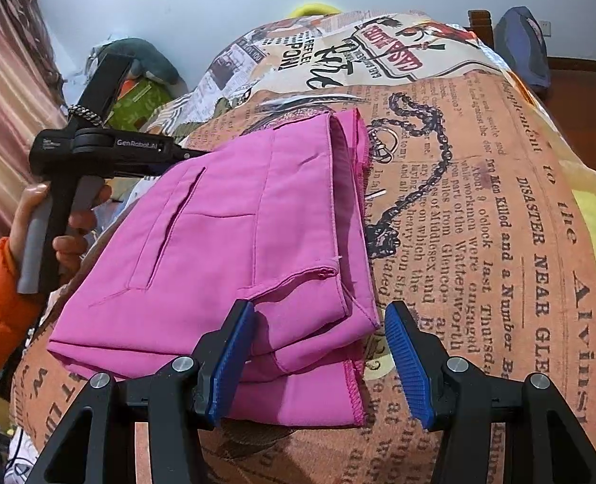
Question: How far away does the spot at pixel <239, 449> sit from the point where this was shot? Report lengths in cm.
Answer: ~8.8 centimeters

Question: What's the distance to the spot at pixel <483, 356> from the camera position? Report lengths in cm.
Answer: ~11.1 centimeters

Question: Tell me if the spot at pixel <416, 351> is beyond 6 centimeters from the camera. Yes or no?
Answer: yes

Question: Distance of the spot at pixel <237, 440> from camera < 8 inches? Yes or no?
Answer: yes

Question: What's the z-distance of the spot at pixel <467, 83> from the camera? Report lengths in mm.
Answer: ~251 millimeters

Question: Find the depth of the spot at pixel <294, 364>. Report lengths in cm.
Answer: ~11.1 centimeters

